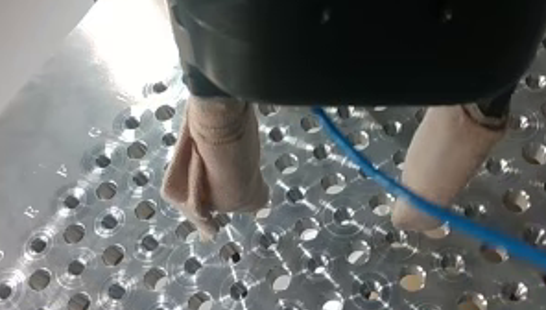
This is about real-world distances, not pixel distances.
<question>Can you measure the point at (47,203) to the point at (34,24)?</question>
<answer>127.5cm</answer>
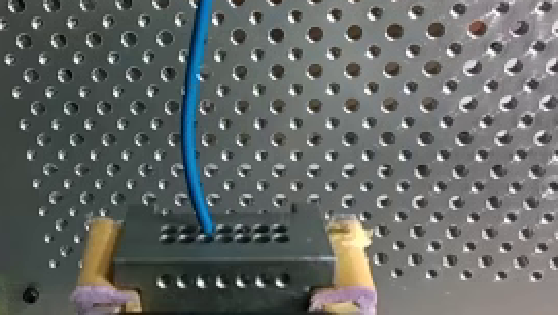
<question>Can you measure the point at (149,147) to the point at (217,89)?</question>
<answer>5.4cm</answer>
